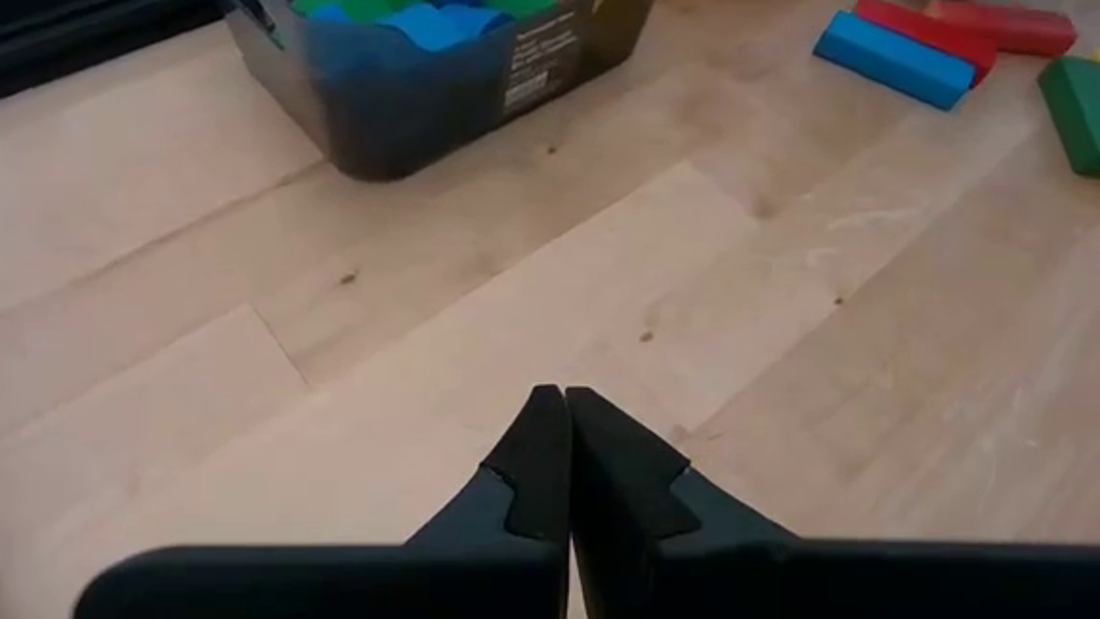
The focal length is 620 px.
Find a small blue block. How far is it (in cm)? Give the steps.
Position in the image: (862, 46)
Opposite edges: (828, 31), (966, 90)
Apparent span = √((966 − 828)² + (90 − 31)²) = 150 px
Actual span ≈ 7.4 cm
Depth = focal length × actual span / apparent span = 620 × 7.4 / 150 = 30.6 cm
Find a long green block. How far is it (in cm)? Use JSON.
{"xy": [1070, 81], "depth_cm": 31.6}
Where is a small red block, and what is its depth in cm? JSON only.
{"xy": [930, 31], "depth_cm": 33.1}
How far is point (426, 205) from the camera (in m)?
0.265
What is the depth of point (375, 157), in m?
0.257
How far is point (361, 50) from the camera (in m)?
0.215
